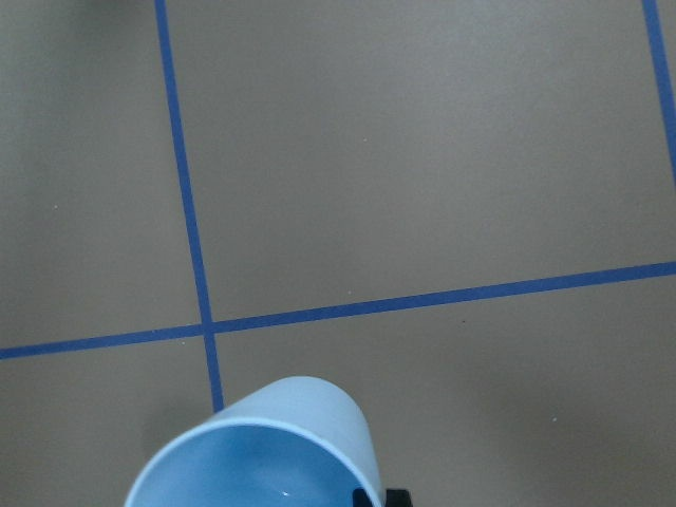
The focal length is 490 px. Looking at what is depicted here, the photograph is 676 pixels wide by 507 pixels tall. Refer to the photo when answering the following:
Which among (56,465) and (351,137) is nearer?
(351,137)

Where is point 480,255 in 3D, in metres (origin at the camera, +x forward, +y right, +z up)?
(0.391, 0.114, -0.003)

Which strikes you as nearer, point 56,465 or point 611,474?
point 611,474

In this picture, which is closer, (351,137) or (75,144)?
(351,137)

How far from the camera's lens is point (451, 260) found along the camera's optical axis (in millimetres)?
395

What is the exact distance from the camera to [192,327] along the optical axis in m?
0.431

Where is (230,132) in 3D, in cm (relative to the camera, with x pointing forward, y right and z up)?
(42.7, -9.4, 10.5)

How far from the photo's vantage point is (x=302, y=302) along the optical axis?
415 millimetres

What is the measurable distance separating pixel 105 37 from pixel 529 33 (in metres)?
0.373

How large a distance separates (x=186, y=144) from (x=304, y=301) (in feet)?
0.576

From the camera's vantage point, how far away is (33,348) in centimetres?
45.7

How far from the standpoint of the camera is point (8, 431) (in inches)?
18.13

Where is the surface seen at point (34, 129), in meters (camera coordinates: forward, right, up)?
(0.459, -0.287, 0.116)

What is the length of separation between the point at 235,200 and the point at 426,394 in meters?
0.230

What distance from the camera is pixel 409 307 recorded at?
1.311 ft

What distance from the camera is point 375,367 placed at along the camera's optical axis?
0.404 m

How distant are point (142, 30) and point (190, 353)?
0.970ft

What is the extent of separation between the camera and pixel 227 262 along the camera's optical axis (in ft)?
1.398

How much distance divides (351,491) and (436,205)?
0.245 metres

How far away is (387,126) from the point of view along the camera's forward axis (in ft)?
1.327

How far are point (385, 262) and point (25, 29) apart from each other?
1.337 ft
